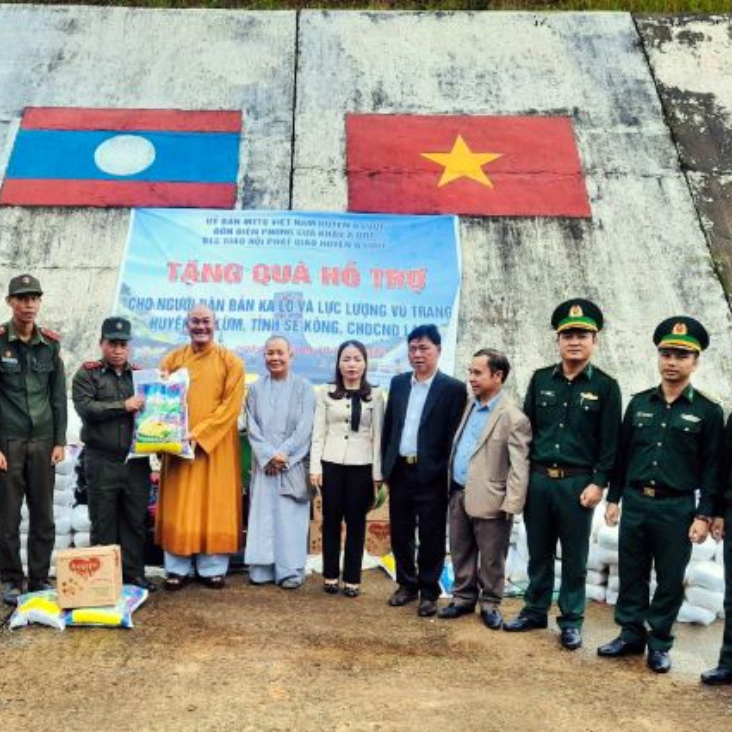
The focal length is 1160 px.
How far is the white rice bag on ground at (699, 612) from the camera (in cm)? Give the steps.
Edges: (678, 611), (714, 621)
True size ≈ 22.0 cm
Apparent size = sqrt((714 - 678)^2 + (621 - 611)^2) = 37 px
Distance from the camera = focal length * true size / apparent size = 1160 * 22.0 / 37 = 689.7 cm
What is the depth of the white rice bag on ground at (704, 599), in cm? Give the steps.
Edges: (685, 593), (723, 603)
True size ≈ 22.9 cm
Apparent size = sqrt((723 - 685)^2 + (603 - 593)^2) = 39 px
Distance from the camera = focal length * true size / apparent size = 1160 * 22.9 / 39 = 681.1 cm
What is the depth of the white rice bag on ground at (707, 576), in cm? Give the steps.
Edges: (685, 578), (724, 578)
True size ≈ 22.5 cm
Apparent size = 724 - 685 = 39 px
Distance from the camera = focal length * true size / apparent size = 1160 * 22.5 / 39 = 669.2 cm
